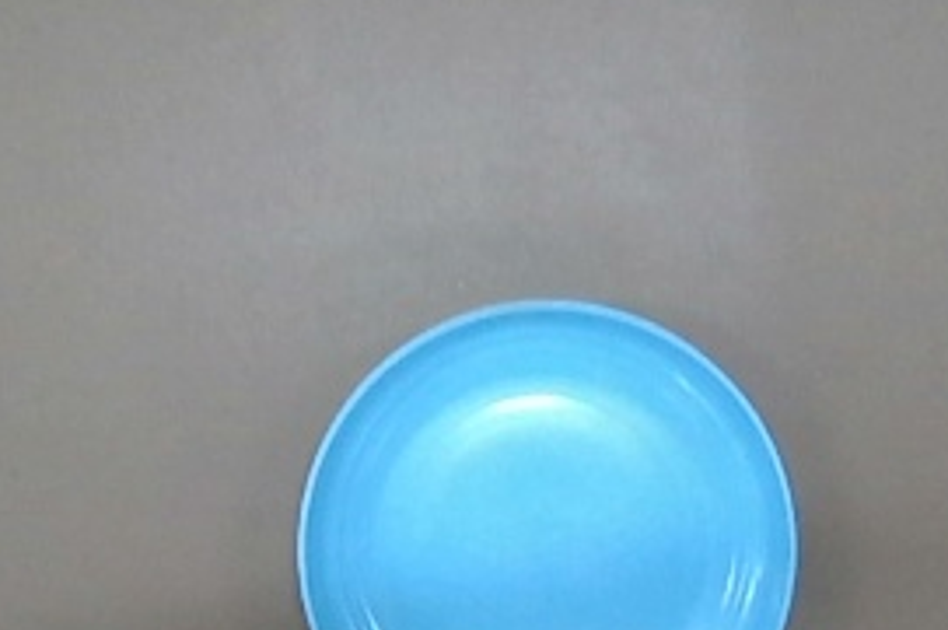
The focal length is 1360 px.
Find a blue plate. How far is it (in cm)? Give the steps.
Location: (547, 509)
Edge pixels: (302, 549), (795, 549)
Apparent size = 795 - 302 = 493 px
Physical size ≈ 19.5 cm
Depth = focal length · physical size / apparent size = 1360 · 19.5 / 493 = 53.8 cm
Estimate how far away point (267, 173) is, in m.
0.556
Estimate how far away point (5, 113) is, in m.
0.556
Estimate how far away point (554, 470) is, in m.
0.553
